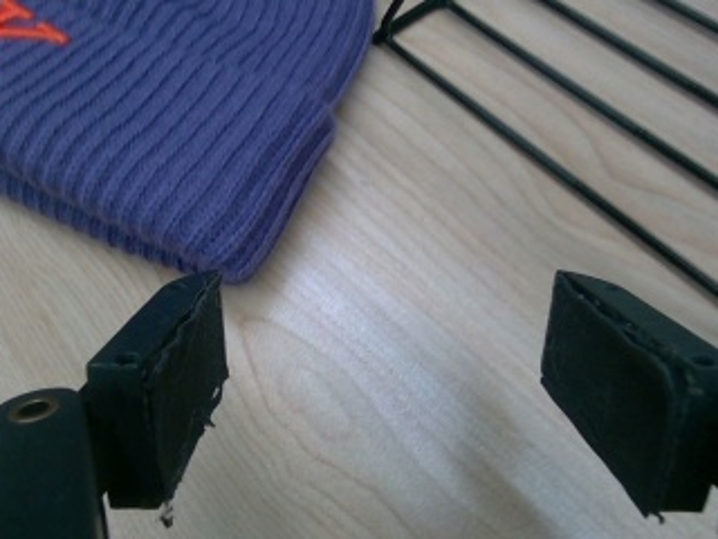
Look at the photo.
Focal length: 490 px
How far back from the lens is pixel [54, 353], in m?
About 0.14 m.
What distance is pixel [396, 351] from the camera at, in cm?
14 cm from the camera.
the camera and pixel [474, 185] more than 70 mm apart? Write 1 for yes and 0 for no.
1
